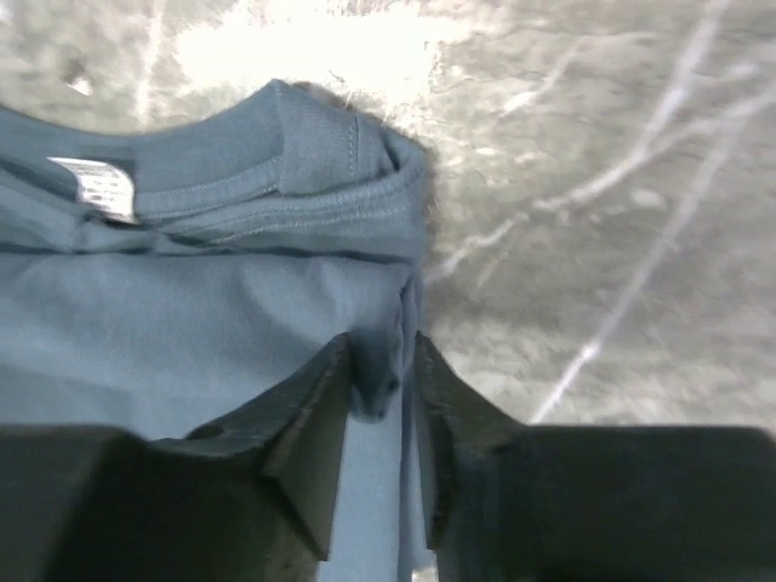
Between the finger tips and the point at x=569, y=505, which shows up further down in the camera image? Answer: The point at x=569, y=505 is further down in the camera image.
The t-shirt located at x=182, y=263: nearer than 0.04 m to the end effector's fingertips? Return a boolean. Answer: false
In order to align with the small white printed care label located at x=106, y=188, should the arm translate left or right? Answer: Easy: left.
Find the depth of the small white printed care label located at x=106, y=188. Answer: 0.181 m from the camera.
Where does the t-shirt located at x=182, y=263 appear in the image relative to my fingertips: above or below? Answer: In the image, the t-shirt located at x=182, y=263 is above the fingertips.
